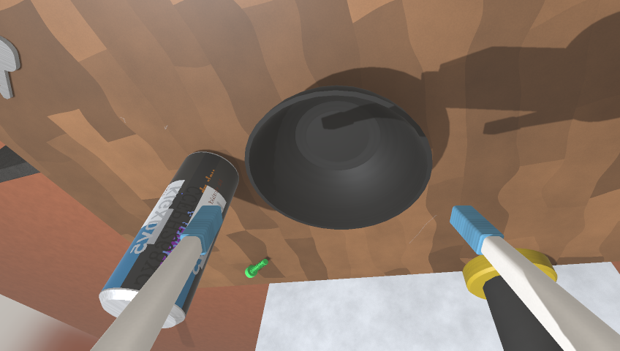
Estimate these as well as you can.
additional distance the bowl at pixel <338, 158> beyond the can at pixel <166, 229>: 4.9cm
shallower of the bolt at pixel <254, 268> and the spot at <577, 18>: the spot at <577, 18>
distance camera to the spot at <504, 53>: 17.9cm
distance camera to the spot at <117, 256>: 236.5cm
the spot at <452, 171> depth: 24.9cm
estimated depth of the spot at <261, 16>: 17.9cm
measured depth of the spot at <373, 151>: 23.7cm
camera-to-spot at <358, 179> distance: 25.0cm
